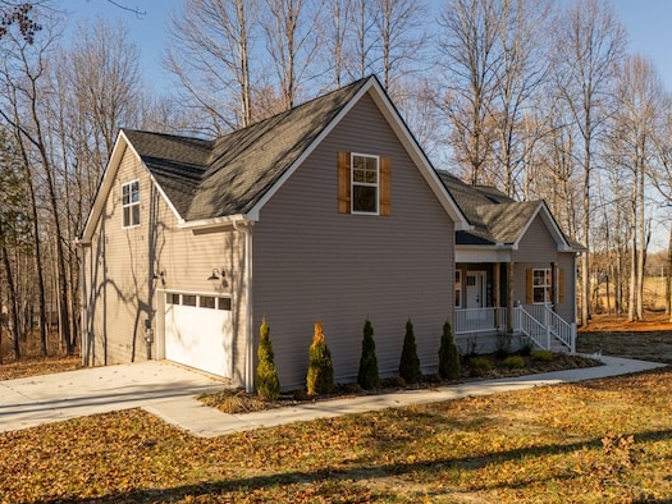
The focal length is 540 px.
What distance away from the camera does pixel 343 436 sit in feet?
28.9

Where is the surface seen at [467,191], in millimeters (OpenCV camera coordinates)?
(5501, -2528, 23106)

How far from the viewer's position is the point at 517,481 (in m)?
6.81

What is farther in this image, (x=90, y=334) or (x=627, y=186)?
(x=627, y=186)

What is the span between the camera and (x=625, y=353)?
62.7 feet

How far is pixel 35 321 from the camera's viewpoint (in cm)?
4447

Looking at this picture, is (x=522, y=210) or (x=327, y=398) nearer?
(x=327, y=398)

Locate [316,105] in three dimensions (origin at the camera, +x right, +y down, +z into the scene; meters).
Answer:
(-0.51, -3.82, 14.37)

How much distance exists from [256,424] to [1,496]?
4.21m

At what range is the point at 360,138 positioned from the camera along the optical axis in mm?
13572

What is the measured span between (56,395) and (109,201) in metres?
8.57

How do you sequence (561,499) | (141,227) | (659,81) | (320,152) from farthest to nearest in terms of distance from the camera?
(659,81)
(141,227)
(320,152)
(561,499)

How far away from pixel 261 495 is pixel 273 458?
4.60 ft

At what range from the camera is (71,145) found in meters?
29.8

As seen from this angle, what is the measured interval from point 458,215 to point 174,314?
832 centimetres

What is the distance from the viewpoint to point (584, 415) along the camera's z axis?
10247 millimetres

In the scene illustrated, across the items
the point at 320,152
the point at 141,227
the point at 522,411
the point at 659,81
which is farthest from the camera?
the point at 659,81

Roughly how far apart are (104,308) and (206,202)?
8022 mm

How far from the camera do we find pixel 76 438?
852 centimetres

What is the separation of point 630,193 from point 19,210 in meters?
37.7

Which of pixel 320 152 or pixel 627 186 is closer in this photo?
pixel 320 152

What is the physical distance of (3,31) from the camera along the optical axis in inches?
311

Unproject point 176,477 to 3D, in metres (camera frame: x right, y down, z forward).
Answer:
(-2.07, 2.92, 6.83)
